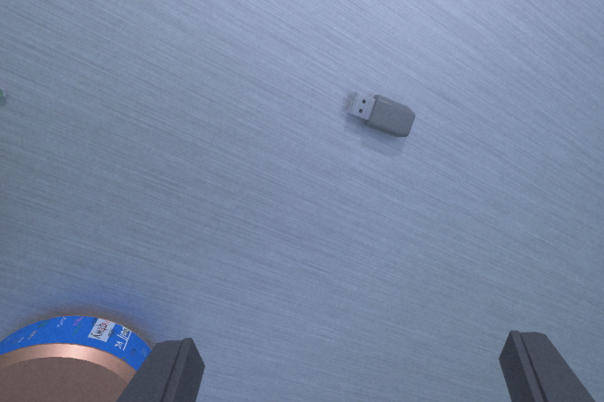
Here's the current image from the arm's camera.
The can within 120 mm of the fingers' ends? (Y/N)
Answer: N
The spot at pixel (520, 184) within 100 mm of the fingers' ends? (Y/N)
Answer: N
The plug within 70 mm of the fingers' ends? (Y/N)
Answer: N
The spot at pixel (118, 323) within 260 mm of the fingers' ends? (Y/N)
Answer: Y
